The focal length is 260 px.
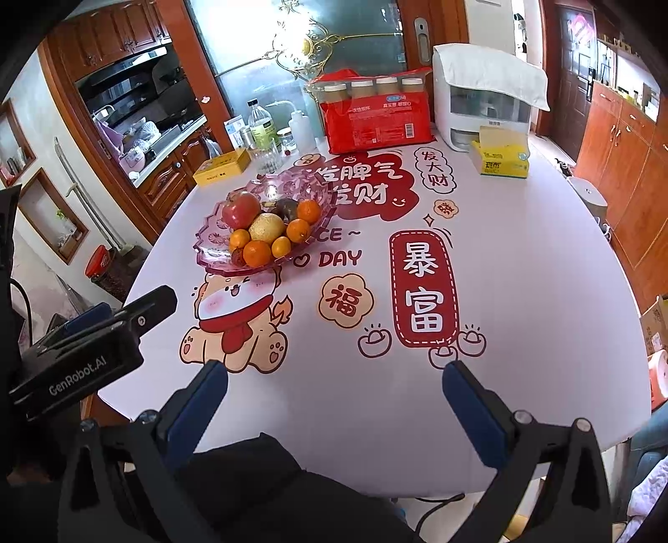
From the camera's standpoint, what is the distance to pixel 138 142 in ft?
3.564

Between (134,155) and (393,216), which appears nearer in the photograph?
(393,216)

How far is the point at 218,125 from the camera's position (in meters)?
0.696

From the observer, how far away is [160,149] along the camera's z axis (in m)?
1.245

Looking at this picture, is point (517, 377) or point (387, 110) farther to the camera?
point (387, 110)

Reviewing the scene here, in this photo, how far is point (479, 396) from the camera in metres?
0.078

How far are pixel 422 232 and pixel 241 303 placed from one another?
1.093ft

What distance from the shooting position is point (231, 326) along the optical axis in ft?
1.277

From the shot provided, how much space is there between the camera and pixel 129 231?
1.164 metres

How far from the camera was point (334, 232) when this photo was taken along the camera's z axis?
458 millimetres

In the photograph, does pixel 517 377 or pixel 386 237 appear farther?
pixel 386 237

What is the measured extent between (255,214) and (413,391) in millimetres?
357

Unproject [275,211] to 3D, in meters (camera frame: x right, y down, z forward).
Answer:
(-0.118, -0.151, 0.481)

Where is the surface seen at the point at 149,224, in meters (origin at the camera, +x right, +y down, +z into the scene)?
(-1.069, -0.367, 1.157)

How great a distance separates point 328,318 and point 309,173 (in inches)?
11.59

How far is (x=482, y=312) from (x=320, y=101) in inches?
23.47

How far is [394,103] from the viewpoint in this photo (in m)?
0.503

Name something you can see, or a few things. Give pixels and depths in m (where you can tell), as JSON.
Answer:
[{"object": "red apple", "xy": [241, 209], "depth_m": 0.383}, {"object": "yellow pear", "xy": [267, 227], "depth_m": 0.398}, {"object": "pink glass fruit bowl", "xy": [208, 247]}, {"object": "dark round fruit", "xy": [286, 207], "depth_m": 0.461}]
